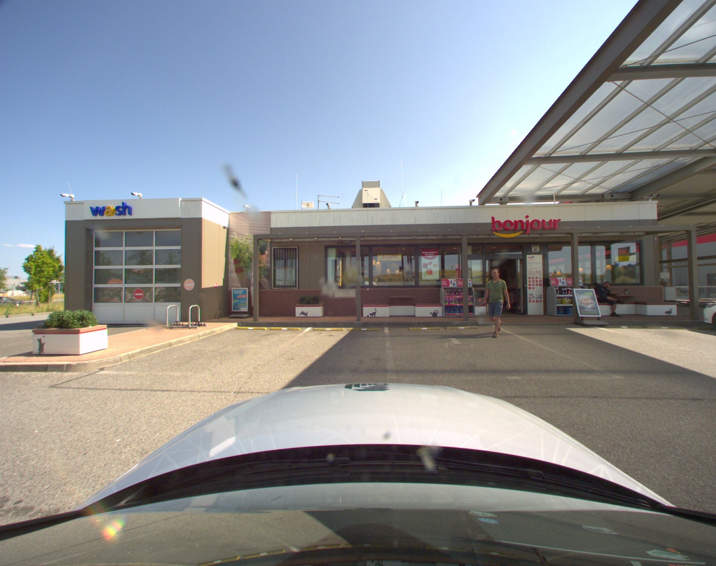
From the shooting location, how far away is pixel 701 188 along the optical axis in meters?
13.4

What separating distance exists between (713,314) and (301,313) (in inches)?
502

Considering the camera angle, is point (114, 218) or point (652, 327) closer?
point (652, 327)

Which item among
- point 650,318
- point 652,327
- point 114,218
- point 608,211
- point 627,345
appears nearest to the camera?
point 627,345

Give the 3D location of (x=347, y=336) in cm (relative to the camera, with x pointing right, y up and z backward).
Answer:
(-45, -158, -778)

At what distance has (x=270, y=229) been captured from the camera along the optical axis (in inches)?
442

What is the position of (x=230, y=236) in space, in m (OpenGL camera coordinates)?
(-5.57, 1.86, -11.28)

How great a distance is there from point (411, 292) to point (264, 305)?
610cm

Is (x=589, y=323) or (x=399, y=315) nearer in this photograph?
(x=589, y=323)

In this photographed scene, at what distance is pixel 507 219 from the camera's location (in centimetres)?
1075

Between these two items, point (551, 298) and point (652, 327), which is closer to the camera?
point (652, 327)

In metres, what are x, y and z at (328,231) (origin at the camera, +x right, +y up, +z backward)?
(-1.42, 2.03, -11.12)

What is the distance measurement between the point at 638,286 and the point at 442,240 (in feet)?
25.1

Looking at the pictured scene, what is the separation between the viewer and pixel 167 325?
28.4 feet

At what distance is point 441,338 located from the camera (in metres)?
6.98

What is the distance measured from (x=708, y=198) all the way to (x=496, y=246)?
1195 centimetres

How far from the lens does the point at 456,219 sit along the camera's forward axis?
35.7 feet

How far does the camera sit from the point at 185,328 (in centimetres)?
798

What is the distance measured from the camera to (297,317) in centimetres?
1047

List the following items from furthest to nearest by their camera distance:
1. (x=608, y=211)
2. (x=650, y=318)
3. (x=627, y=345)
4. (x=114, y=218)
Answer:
1. (x=608, y=211)
2. (x=114, y=218)
3. (x=650, y=318)
4. (x=627, y=345)

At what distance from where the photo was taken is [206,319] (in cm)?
979

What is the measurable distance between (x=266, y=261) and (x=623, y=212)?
47.1 ft

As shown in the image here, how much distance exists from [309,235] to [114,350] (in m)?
5.96
